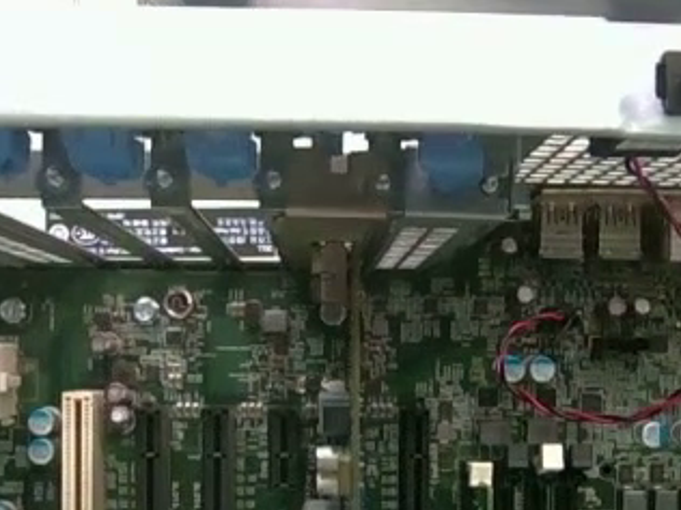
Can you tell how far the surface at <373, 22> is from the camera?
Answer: 124 mm
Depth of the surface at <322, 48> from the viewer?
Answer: 123 mm
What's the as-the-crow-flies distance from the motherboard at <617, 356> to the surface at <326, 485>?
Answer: 114 mm
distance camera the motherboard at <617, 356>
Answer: 268 mm
